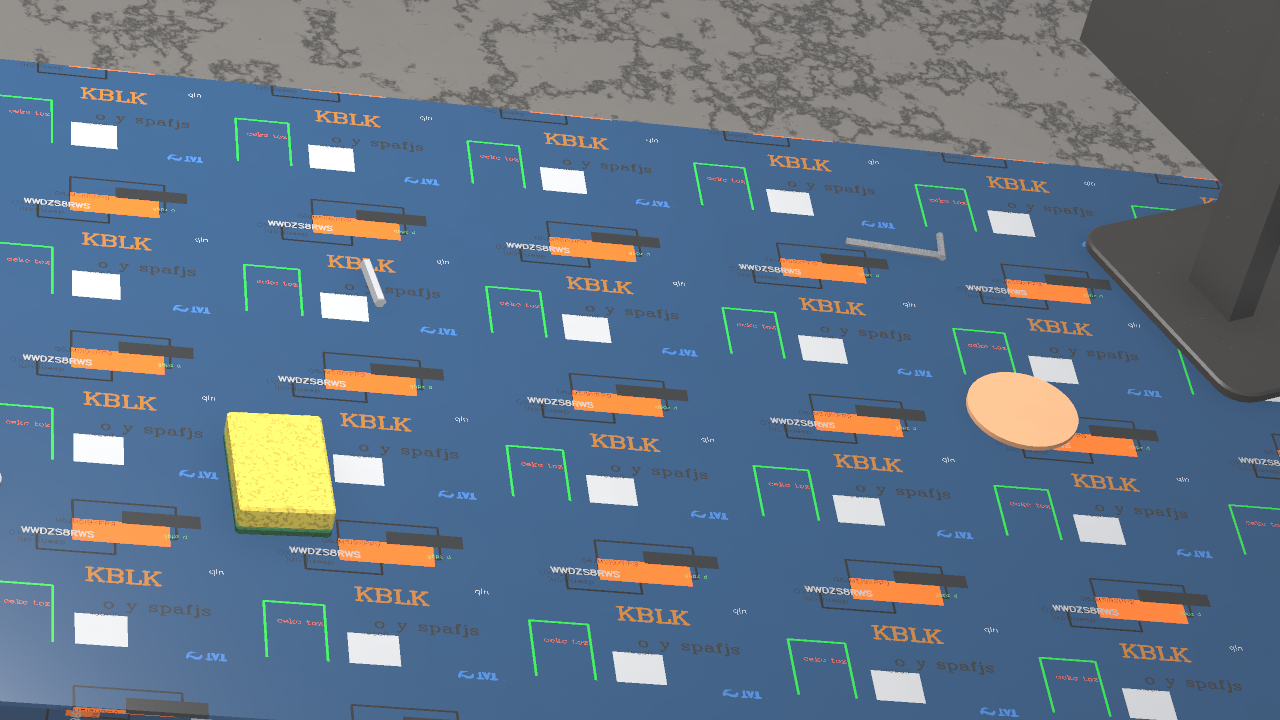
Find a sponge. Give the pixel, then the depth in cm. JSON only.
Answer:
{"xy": [278, 475], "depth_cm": 289.4}

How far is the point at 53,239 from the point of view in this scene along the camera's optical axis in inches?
121.50

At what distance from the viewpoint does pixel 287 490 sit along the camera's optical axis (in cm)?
288.3

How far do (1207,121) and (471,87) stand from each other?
1696mm

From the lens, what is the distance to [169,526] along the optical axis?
9.406 ft

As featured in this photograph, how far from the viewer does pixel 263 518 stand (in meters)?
2.869

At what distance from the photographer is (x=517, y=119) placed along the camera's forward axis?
332.3 centimetres

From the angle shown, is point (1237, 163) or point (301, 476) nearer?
point (301, 476)

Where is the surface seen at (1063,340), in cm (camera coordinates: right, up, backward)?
(32.9, 1.5, -324.1)

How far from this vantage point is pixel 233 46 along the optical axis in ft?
15.864

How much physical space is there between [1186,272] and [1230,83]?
15.9 centimetres

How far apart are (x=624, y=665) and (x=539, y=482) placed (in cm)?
18.9

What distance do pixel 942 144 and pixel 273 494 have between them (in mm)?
2210

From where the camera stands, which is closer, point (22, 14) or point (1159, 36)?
point (1159, 36)

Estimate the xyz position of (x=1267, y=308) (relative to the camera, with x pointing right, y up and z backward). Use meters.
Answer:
(0.498, 0.041, -3.311)

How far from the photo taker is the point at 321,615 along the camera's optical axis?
2828 millimetres

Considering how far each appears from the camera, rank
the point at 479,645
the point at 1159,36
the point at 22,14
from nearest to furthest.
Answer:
the point at 479,645 < the point at 1159,36 < the point at 22,14

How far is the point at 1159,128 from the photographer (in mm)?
5093
